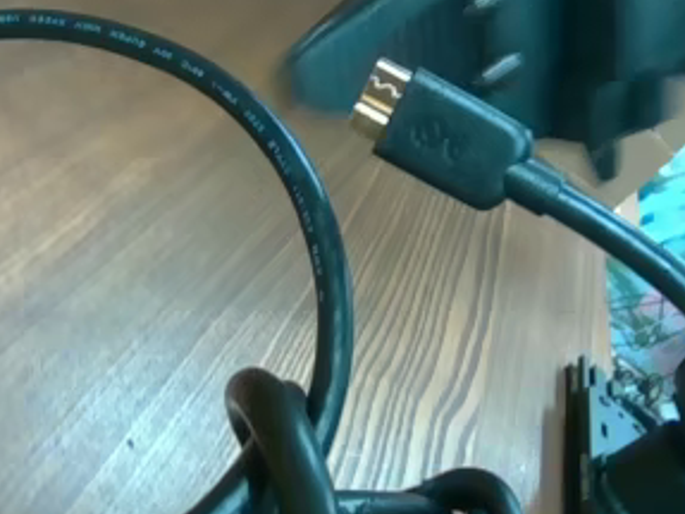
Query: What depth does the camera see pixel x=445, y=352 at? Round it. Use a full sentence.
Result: Pixel x=445, y=352 sits 55 centimetres from the camera.
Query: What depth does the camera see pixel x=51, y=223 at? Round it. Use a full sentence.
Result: Pixel x=51, y=223 sits 40 centimetres from the camera.
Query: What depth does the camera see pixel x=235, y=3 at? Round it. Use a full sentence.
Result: Pixel x=235, y=3 sits 71 centimetres from the camera.
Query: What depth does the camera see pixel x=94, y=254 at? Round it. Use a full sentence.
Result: Pixel x=94, y=254 sits 40 centimetres from the camera.
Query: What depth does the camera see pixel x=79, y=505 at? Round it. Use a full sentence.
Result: Pixel x=79, y=505 sits 31 centimetres from the camera.
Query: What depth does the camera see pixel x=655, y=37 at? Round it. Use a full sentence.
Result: Pixel x=655, y=37 sits 23 centimetres from the camera.
